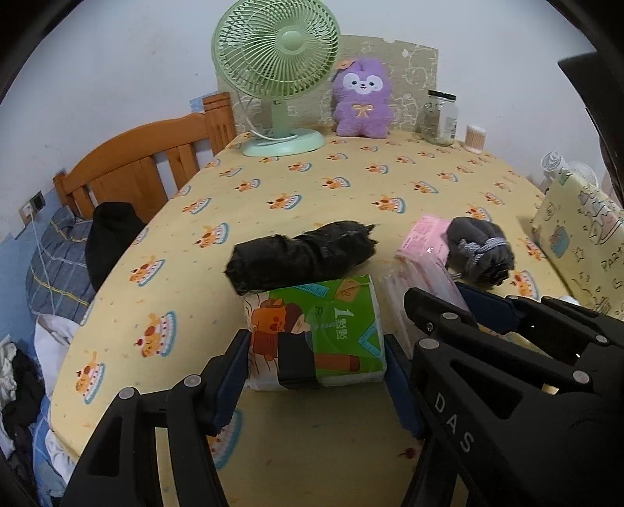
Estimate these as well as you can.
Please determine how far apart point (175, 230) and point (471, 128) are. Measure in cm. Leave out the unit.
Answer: 66.5
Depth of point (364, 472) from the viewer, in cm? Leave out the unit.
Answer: 8.1
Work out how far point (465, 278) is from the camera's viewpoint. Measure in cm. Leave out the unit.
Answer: 16.4
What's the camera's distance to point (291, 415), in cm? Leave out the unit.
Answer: 10.6
